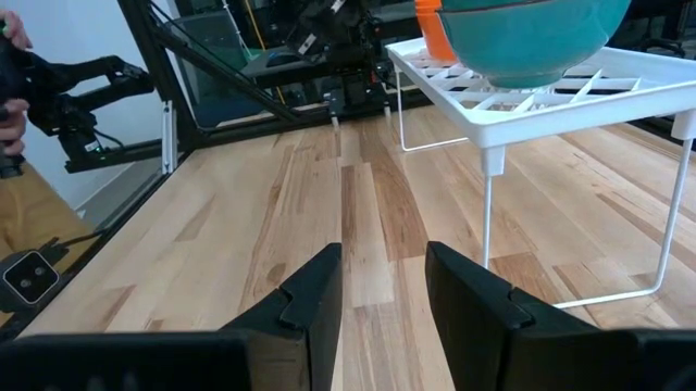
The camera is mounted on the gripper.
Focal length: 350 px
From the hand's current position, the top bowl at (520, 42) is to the right.
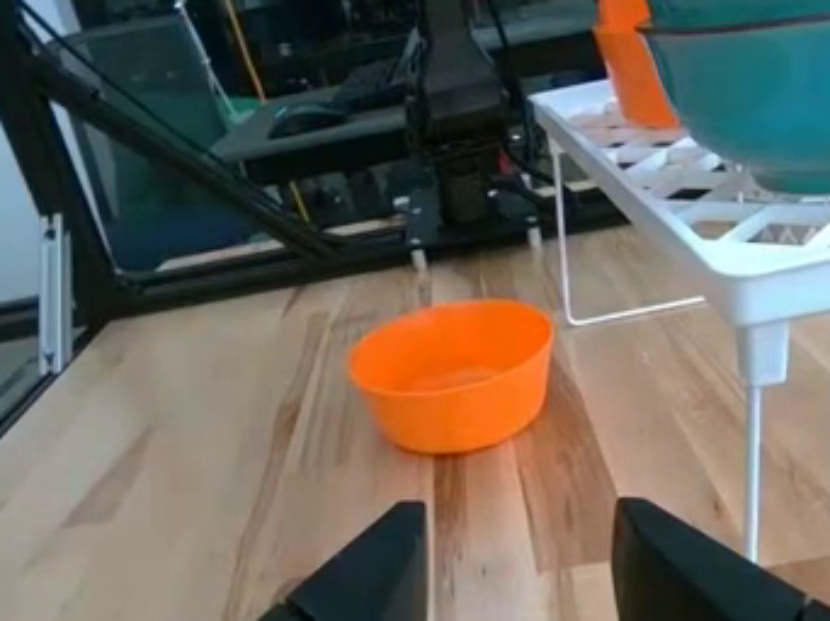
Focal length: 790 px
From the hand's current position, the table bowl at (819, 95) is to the right.
